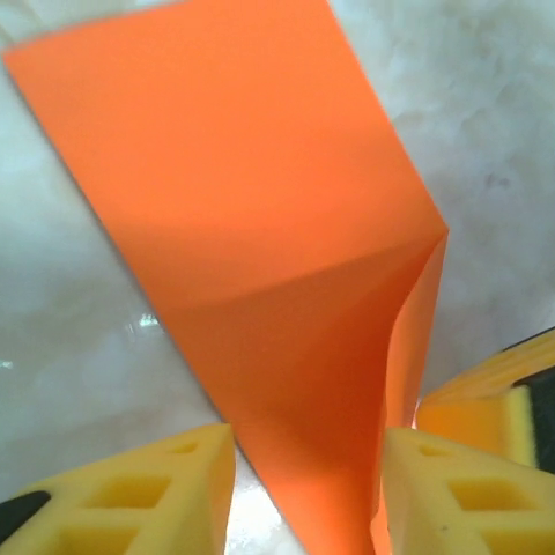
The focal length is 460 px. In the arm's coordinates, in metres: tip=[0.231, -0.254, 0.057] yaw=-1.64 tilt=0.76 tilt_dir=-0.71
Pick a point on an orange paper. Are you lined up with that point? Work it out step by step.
Orange paper: pixel (222, 132)
Spot straight below the gripper: (234, 417)
Gap right in the image ≈ -0.007 m
Gap up in the image ≈ 0.085 m
Image right, in the arm's axes = (cos(yaw), sin(yaw)) = (cos(-1.64), sin(-1.64)) = (-0.069, -0.998)
Image up, in the arm's axes = (-sin(yaw), cos(yaw)) = (0.998, -0.069)
Move = gap right × image right + gap up × image up = -0.007 × (-0.069, -0.998) + 0.085 × (0.998, -0.069) = (0.085, 0.001) m
Goal = tip + move = (0.231, -0.254) + (0.085, 0.001) = (0.316, -0.253) m
Length of the move = √(0.085² + 0.001²) = 0.085 m
Lined up (within 0.02 m)? 0.085 ≥ 0.02, so no
